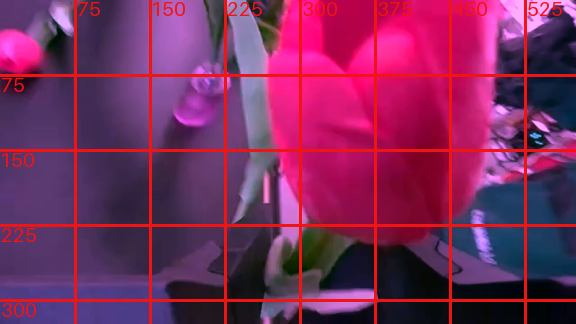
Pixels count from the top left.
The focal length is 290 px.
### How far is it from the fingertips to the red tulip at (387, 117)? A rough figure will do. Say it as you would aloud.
six centimetres

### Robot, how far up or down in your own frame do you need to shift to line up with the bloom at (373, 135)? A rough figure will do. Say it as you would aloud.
up: four centimetres

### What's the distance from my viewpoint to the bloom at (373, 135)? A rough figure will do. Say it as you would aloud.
six centimetres

